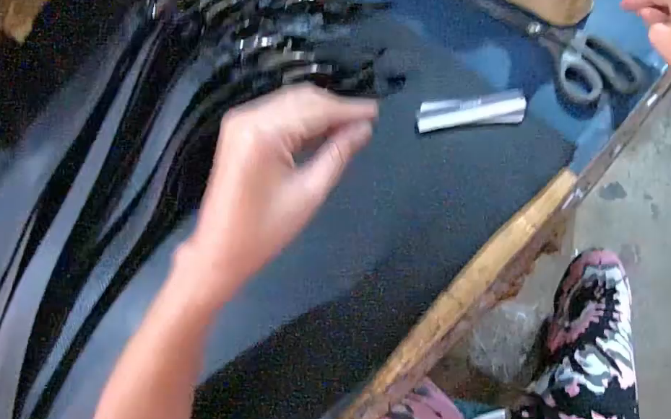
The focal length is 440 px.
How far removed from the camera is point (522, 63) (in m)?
0.354

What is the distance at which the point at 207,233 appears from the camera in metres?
0.242

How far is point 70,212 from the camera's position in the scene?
0.380 m

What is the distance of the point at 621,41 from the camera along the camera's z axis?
32.8 centimetres

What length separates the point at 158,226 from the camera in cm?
38.1

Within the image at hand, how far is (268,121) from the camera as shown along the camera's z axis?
9.14 inches

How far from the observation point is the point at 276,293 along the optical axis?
0.342m

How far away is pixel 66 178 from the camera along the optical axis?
15.36 inches

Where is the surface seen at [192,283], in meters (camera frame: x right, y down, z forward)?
(-0.084, 0.042, 0.244)

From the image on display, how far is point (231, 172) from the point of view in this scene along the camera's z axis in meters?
0.235
